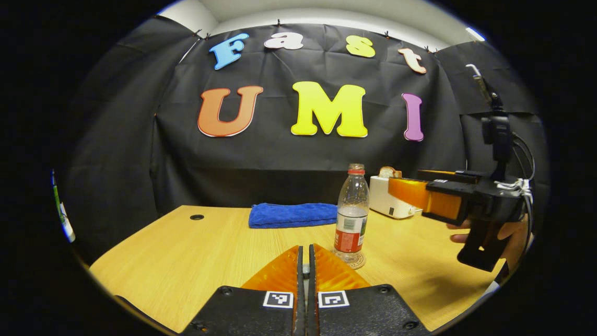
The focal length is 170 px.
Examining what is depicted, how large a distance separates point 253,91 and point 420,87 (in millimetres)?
955

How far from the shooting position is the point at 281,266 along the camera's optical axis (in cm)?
10.5

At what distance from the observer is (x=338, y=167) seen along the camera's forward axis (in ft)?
2.231

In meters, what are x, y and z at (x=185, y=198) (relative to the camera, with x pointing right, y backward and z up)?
(-0.528, -0.637, -0.149)

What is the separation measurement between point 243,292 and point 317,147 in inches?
25.62

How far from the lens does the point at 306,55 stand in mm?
708

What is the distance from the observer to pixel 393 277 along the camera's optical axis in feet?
0.664

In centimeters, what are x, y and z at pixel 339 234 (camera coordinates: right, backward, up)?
(7.3, -26.8, -13.4)

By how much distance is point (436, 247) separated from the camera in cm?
26.4

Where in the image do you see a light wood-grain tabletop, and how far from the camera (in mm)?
(194,253), 267 mm

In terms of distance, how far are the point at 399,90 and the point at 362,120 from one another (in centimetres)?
35.6

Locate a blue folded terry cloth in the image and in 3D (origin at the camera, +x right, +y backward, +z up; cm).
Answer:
(291, 215), at (-2.3, -51.3, -17.0)

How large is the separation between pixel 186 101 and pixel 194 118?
14.4cm

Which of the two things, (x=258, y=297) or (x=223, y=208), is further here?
(x=223, y=208)

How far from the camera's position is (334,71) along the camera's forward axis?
27.73 inches

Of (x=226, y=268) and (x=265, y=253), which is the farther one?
(x=265, y=253)

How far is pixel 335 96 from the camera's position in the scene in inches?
27.30

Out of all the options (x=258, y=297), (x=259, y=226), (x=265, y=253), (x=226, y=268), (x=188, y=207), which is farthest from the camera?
(x=188, y=207)

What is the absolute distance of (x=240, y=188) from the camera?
0.651 meters
